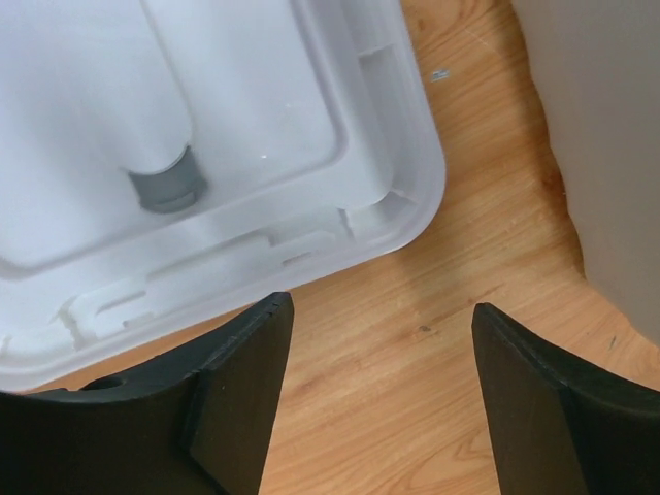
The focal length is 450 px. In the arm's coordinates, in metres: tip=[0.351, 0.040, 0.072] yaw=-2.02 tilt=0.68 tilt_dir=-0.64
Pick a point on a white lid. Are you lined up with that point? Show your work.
White lid: at (91, 87)
Where the gripper would land, going straight down: (363, 264)
Gap right in the image ≈ -0.107 m
Gap up in the image ≈ 0.074 m
Image right, in the arm's axes = (cos(yaw), sin(yaw)) = (cos(-2.02), sin(-2.02)) = (-0.434, -0.901)
Image up, in the arm's axes = (-sin(yaw), cos(yaw)) = (0.901, -0.434)
Move = gap right * image right + gap up * image up = -0.107 * (-0.434, -0.901) + 0.074 * (0.901, -0.434) = (0.113, 0.064) m
New position = tip + move = (0.351, 0.040) + (0.113, 0.064) = (0.464, 0.104) m
Distance to move = sqrt(0.113^2 + 0.064^2) = 0.130 m
Lined up (within 0.02 m)? 0.130 >= 0.02, so no
